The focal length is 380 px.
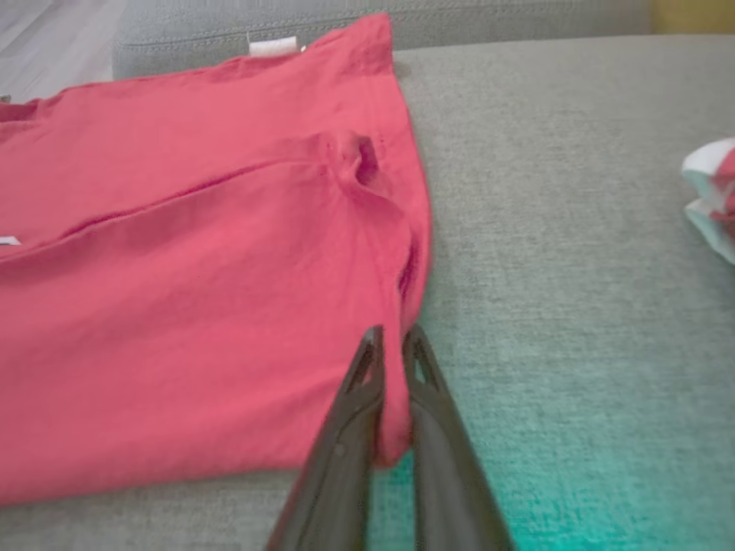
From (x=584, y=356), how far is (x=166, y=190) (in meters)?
0.153

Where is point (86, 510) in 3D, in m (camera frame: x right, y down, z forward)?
(-0.068, 0.057, 0.088)

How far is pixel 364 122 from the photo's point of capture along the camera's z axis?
162 millimetres

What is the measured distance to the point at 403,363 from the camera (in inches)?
3.28

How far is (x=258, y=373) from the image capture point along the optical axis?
100 millimetres

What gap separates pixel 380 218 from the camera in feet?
0.397

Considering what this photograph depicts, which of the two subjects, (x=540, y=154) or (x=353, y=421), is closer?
(x=353, y=421)

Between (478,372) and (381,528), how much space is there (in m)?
0.044

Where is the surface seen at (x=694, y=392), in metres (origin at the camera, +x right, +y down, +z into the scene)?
(0.084, 0.030, 0.088)

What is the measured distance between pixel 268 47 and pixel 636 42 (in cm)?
21.5

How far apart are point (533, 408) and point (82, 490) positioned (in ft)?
0.372

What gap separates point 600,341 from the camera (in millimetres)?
98

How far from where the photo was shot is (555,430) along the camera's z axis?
8.6 centimetres

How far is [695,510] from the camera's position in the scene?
7.3 centimetres

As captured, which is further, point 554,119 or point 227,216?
point 554,119

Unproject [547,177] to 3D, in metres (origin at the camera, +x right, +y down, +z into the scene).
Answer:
(0.067, -0.036, 0.138)

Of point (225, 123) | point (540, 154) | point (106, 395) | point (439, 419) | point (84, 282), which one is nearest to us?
point (439, 419)

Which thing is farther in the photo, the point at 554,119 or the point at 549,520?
the point at 554,119

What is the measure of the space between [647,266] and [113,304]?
16.2 centimetres

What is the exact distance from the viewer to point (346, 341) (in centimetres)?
10.1

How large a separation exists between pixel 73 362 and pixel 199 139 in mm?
108

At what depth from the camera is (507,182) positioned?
13.8 cm

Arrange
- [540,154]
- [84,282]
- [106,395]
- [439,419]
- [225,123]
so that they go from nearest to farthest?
[439,419]
[106,395]
[84,282]
[540,154]
[225,123]
